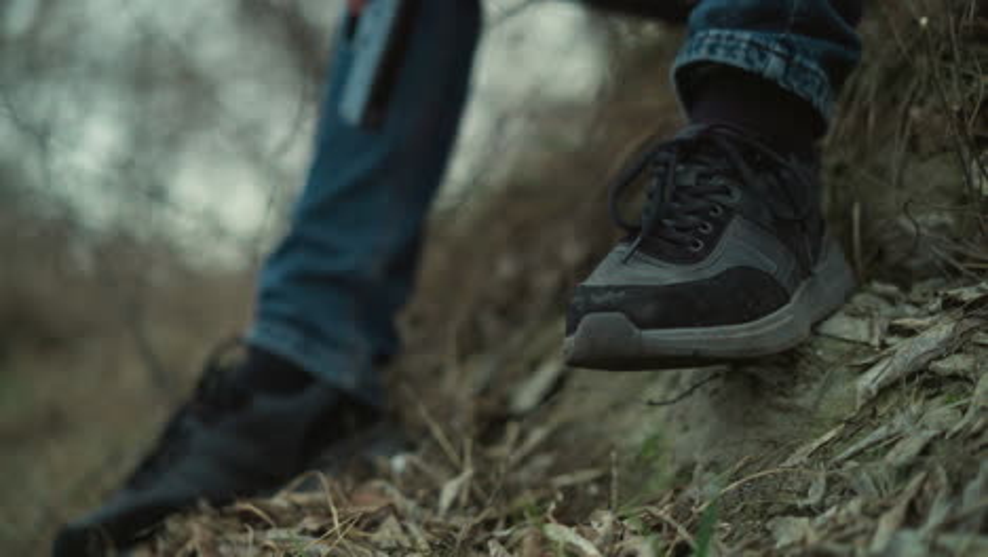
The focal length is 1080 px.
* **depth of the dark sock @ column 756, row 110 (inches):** 33.1
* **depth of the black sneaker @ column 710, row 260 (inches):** 31.6
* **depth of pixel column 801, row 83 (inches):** 32.0
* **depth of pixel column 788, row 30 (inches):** 31.7
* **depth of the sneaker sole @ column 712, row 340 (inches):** 30.6
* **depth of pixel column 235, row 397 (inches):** 42.5
